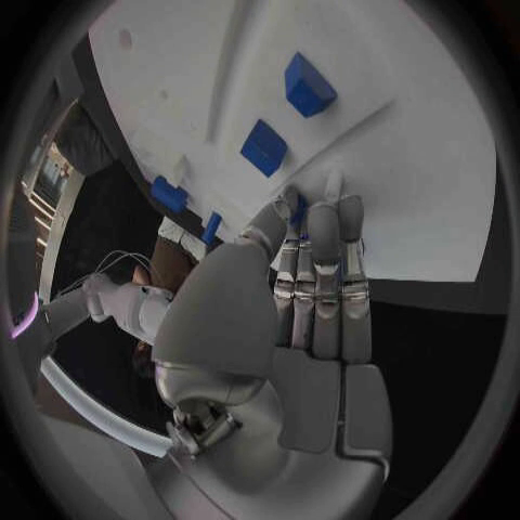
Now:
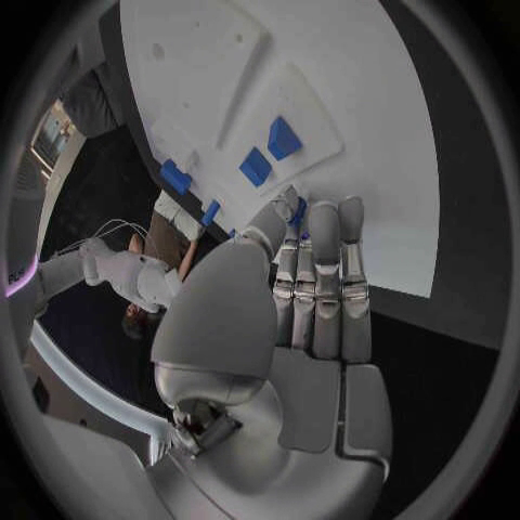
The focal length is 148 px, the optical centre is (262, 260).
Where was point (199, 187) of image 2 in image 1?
[196, 201]
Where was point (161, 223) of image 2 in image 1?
[167, 248]
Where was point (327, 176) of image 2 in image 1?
[366, 144]
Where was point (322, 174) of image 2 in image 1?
[359, 144]
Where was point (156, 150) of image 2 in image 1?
[143, 166]
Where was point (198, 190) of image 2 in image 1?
[196, 204]
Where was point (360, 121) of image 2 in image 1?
[409, 58]
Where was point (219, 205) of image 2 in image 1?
[220, 217]
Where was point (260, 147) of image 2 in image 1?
[268, 118]
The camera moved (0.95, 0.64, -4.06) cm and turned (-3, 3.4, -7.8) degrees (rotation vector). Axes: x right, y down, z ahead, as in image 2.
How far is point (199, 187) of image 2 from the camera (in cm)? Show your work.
Same point in image 1: (196, 201)
Lens distortion: too large to triangulate
Estimated depth ~ 26.1 cm
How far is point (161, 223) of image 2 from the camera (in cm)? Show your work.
Same point in image 1: (167, 248)
Lens distortion: too large to triangulate
Estimated depth ~ 76.3 cm
